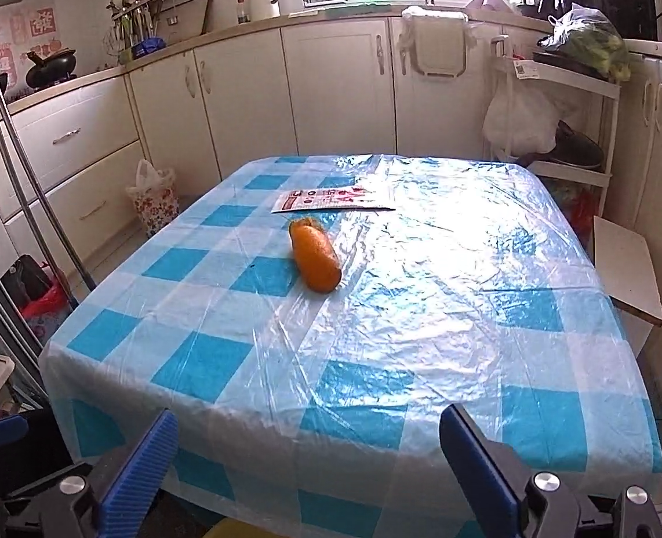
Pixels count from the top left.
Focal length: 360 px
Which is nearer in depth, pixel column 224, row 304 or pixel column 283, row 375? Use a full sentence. Looking at pixel column 224, row 304 and pixel column 283, row 375, the camera sits closer to pixel column 283, row 375.
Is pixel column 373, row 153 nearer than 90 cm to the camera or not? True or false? False
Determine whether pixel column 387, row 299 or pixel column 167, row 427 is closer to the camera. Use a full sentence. Out of pixel column 387, row 299 and pixel column 167, row 427, closest to the camera is pixel column 167, row 427.
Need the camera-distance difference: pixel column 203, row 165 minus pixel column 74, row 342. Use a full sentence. The difference in camera distance, pixel column 203, row 165 minus pixel column 74, row 342, is 116.6 cm.
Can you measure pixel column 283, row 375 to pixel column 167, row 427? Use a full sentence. As the crow flies, pixel column 283, row 375 to pixel column 167, row 427 is 11.8 cm.
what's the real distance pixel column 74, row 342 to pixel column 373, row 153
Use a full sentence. Taking depth into account, pixel column 74, row 342 and pixel column 373, row 153 are 113.8 cm apart.
